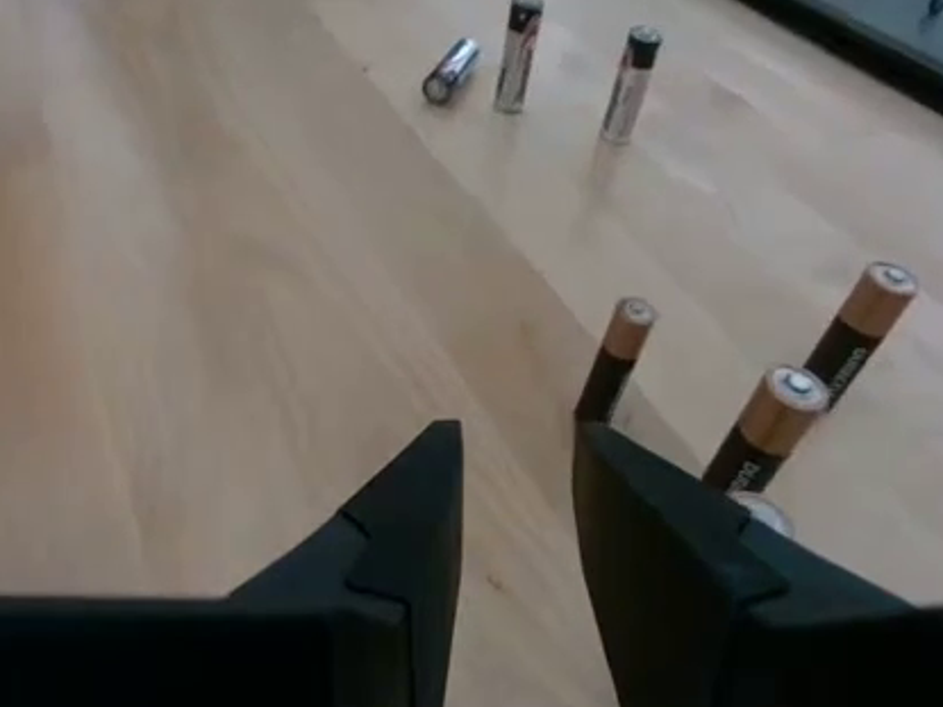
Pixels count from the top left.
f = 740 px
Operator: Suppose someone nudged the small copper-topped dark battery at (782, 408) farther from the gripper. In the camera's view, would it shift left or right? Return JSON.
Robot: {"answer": "right"}
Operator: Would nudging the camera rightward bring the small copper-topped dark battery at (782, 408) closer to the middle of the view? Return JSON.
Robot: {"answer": "yes"}
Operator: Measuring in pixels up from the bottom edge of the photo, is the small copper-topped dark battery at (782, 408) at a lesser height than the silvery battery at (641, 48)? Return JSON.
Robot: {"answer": "yes"}
